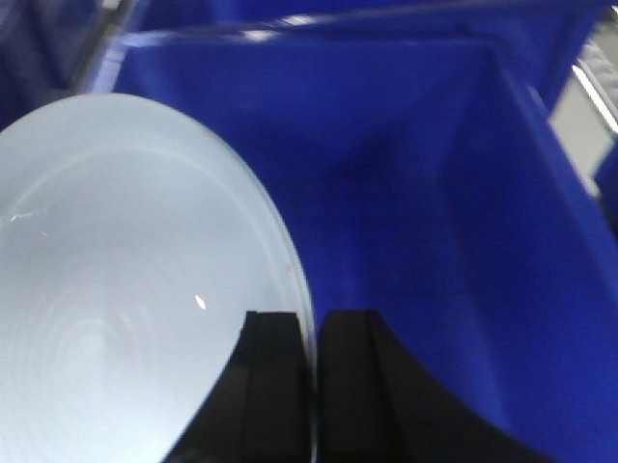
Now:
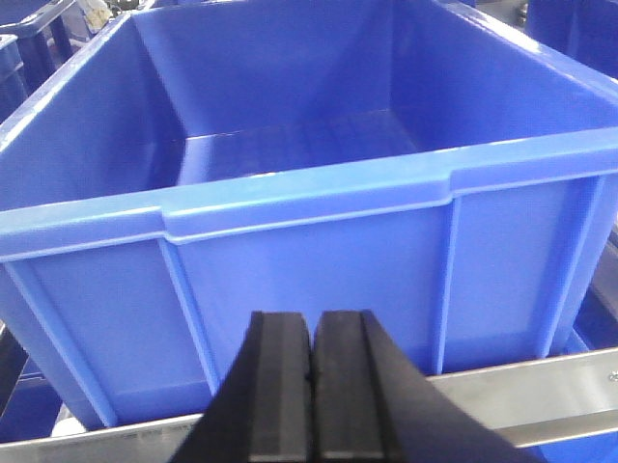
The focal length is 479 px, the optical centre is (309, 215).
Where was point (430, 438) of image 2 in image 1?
on the gripper
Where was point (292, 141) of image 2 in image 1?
[314, 207]
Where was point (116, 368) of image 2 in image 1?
out of view
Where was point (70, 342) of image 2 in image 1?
out of view
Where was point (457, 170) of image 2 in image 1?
out of view
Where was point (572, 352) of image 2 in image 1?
out of view
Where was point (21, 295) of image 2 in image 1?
out of view
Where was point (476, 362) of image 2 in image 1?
out of view
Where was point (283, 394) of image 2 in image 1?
on the gripper
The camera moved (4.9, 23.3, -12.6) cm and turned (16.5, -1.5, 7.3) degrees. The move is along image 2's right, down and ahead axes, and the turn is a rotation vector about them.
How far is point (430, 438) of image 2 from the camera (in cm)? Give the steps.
In image 1: it moves with the camera, so can't triangulate
Depth ≈ 6.8 cm
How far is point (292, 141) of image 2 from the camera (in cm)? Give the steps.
In image 1: (314, 207)
Lens distortion: small
Corrected for the turn = (314, 207) rotated by (-16.5, 1.5, -7.3) degrees = (335, 346)
Shift in y = 346 − 141 = 205 px
Pixels from centre = 346 − 215 = 131 px
Depth = (focal length × move down − pixels from centre × move ahead) ÷ shift = (479 × 23.3 − 131 × (-12.6)) ÷ 205 = (11160.7 − (-1650.6)) ÷ 205 = 12811.3 ÷ 205 = 62.5 cm
